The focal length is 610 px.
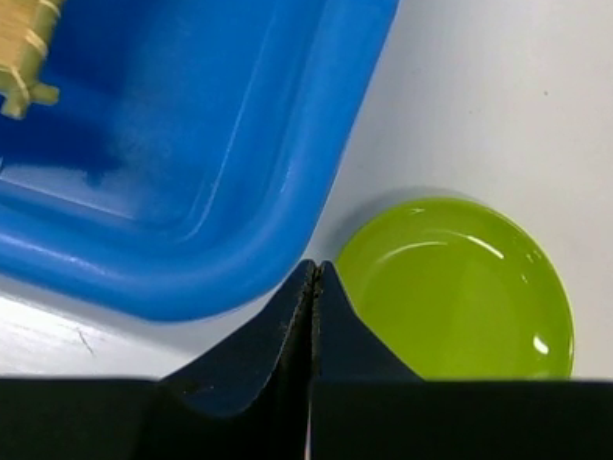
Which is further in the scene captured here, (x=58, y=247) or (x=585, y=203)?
(x=585, y=203)

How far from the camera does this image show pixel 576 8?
0.415 meters

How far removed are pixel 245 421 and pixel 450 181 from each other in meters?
0.343

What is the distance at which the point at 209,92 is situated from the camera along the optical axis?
0.358 metres

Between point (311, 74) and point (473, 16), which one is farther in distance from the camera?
point (473, 16)

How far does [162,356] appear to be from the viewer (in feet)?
1.077

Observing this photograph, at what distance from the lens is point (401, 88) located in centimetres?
38.1

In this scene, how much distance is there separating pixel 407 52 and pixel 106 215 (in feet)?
0.687

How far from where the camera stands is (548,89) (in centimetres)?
39.8

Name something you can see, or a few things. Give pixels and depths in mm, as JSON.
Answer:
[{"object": "plate", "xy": [457, 292], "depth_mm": 356}]

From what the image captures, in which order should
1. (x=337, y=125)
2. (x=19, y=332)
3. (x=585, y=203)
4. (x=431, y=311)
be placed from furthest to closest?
1. (x=585, y=203)
2. (x=431, y=311)
3. (x=19, y=332)
4. (x=337, y=125)

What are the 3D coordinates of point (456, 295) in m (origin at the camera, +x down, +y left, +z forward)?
(0.038, -0.087, 0.355)

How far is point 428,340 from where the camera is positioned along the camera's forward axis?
348 mm

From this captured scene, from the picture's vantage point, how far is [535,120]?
0.391 m

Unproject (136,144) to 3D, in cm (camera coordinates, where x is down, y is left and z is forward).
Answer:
(-4.8, 9.5, 34.7)

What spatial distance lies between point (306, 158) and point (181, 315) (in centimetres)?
6.6

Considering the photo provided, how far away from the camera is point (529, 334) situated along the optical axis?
1.168 ft

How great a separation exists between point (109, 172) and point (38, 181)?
37 mm
